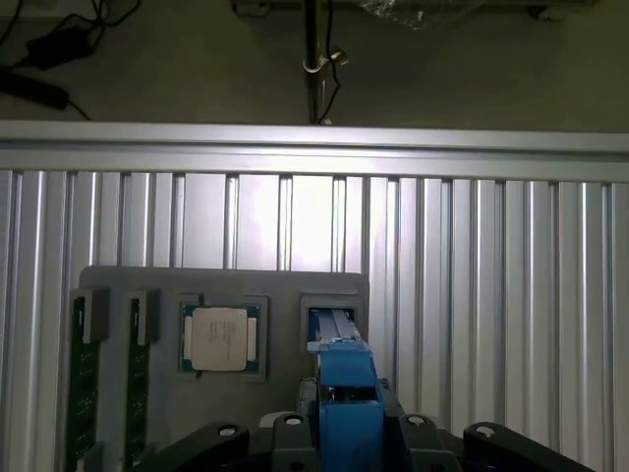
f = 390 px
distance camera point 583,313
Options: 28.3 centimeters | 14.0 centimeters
28.3 centimeters
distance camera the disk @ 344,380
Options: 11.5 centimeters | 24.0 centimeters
11.5 centimeters
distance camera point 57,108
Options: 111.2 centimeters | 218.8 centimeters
111.2 centimeters
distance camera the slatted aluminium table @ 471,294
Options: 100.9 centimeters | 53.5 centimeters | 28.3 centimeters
28.3 centimeters
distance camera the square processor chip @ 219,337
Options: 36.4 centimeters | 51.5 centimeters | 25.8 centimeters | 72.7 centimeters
25.8 centimeters
